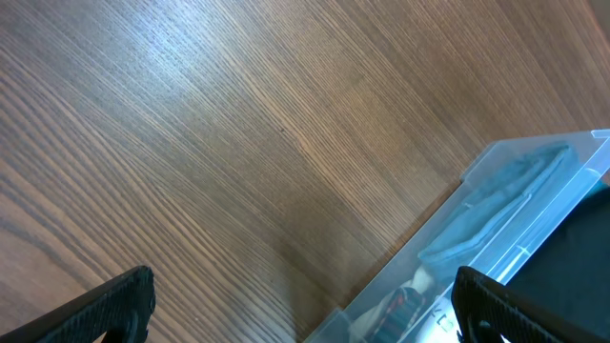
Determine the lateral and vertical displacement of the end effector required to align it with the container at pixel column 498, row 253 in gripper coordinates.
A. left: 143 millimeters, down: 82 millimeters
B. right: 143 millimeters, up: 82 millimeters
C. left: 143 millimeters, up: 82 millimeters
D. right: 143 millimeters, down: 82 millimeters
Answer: D. right: 143 millimeters, down: 82 millimeters
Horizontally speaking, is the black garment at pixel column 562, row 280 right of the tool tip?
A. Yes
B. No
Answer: A. Yes
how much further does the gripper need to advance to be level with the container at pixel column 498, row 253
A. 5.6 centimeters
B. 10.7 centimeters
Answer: B. 10.7 centimeters
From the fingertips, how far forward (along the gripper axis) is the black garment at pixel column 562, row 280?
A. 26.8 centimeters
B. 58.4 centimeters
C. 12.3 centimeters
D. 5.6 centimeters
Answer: C. 12.3 centimeters
